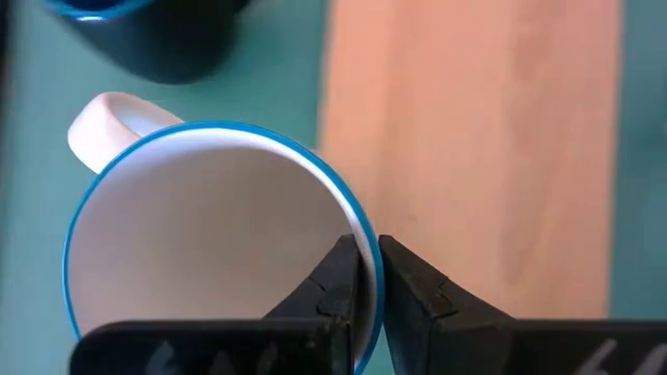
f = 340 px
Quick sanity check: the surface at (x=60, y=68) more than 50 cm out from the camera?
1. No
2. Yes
1
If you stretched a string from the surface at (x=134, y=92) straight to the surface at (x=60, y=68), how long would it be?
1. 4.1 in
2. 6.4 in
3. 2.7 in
3
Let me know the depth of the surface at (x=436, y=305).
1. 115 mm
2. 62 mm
2
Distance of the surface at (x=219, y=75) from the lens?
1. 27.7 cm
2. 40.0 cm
1
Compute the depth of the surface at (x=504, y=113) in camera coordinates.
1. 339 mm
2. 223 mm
2
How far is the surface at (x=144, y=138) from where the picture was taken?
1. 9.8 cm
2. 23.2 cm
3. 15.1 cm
1
